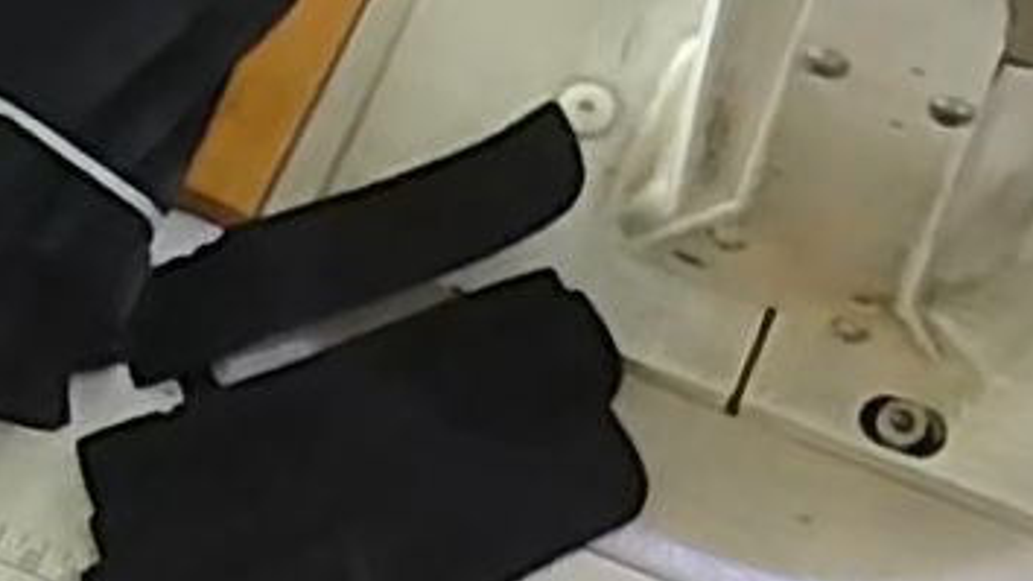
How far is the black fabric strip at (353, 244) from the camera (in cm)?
38.1
